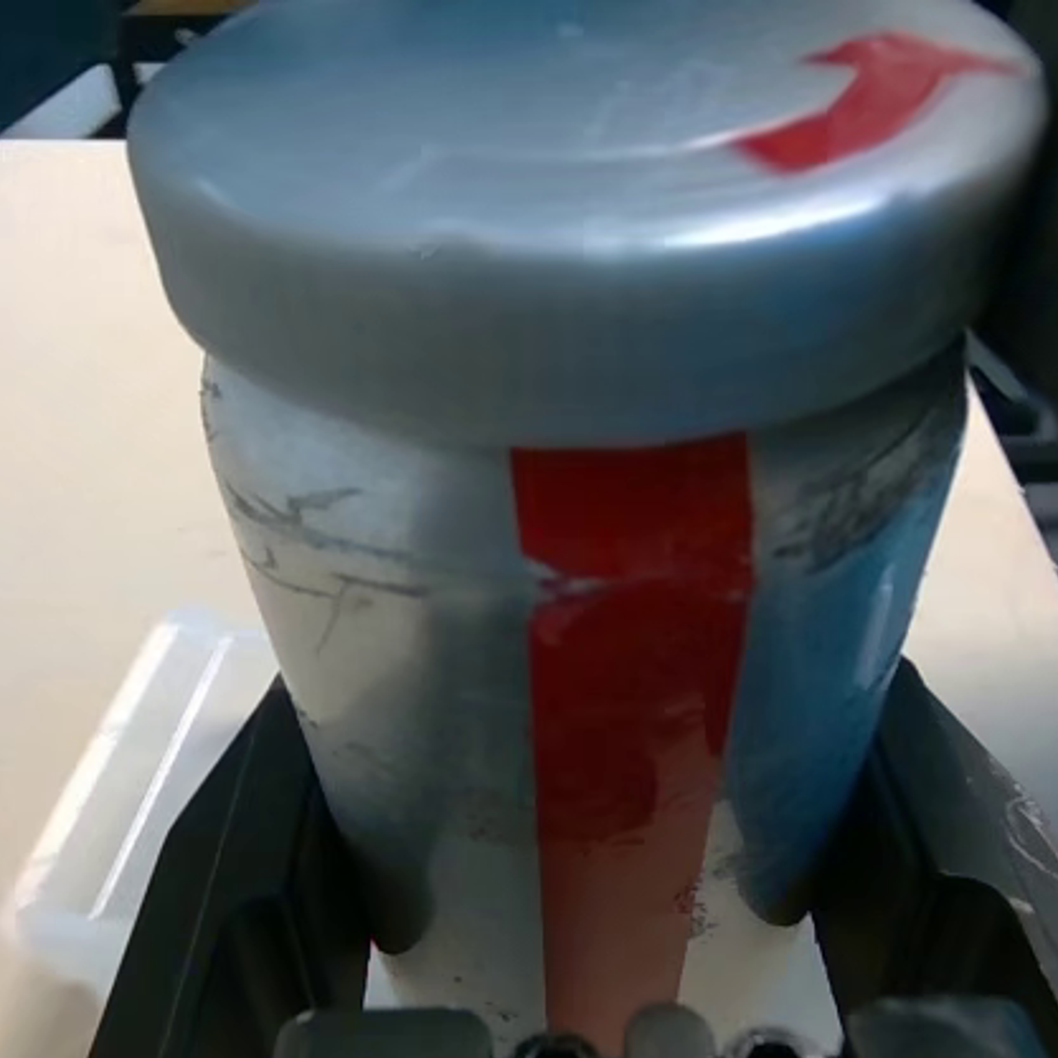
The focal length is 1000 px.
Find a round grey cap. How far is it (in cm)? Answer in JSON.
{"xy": [465, 222], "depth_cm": 4.6}
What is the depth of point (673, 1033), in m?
0.060
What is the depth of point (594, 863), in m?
0.073
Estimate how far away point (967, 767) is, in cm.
8.5
